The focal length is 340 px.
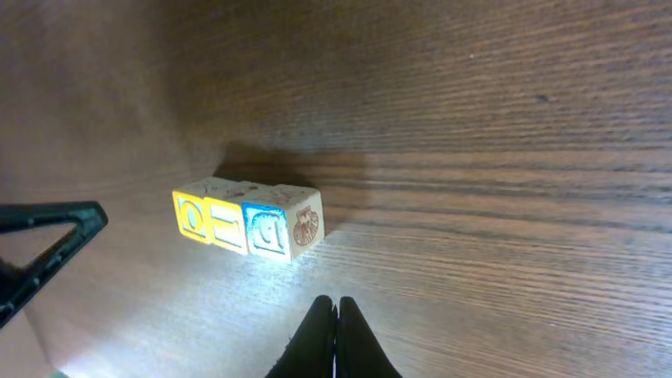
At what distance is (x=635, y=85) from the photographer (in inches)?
4.10

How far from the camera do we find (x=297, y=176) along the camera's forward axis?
0.19 meters

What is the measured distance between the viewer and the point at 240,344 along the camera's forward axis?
0.916 ft

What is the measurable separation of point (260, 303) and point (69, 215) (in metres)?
0.13

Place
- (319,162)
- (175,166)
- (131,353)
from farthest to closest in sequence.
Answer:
(131,353) → (175,166) → (319,162)

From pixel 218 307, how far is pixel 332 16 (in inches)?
9.31

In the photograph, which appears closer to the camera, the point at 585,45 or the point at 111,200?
the point at 585,45

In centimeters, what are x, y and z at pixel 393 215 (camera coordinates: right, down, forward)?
(2.9, 1.3, 16.4)

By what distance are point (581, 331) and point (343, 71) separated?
0.15 m

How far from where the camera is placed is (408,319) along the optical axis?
0.18 m

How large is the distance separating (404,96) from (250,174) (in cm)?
10.9

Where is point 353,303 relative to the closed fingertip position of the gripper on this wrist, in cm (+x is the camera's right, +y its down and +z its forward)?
(0.5, -0.5, -0.8)

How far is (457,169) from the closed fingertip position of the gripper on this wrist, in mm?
82

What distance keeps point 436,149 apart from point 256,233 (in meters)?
0.10

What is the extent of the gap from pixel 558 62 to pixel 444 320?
0.12 metres

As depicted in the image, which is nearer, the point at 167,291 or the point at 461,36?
the point at 461,36

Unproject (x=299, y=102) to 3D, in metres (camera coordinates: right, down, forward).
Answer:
(-0.017, -0.043, 0.173)

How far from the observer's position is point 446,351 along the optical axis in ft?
0.56

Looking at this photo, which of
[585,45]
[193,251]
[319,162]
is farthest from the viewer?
[193,251]

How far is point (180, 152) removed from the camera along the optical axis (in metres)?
0.24

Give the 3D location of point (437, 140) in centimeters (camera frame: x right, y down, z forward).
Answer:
(4.4, -2.0, 14.2)

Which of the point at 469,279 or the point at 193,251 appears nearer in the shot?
the point at 469,279

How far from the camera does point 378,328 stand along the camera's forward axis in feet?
0.63

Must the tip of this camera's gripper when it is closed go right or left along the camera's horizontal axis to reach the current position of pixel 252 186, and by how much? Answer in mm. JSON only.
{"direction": "left", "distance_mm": 47}

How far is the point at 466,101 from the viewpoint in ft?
0.43

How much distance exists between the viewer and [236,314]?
269 mm

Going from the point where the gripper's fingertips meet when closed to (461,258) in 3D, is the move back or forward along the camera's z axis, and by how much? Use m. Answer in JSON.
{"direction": "forward", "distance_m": 0.058}
